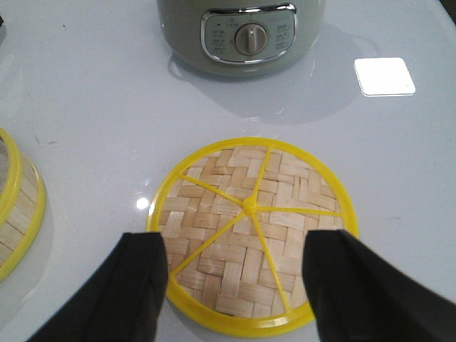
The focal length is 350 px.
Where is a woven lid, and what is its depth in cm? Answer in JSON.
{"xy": [235, 210], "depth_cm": 35.5}
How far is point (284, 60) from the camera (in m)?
0.488
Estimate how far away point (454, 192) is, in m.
0.403
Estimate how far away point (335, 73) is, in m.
0.525
